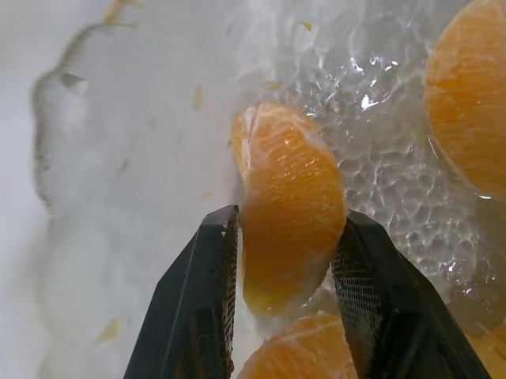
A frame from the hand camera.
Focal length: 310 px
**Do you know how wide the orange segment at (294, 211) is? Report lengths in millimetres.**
28 millimetres

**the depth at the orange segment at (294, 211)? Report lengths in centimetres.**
8.3 centimetres

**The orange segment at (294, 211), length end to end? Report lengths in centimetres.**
6.1 centimetres

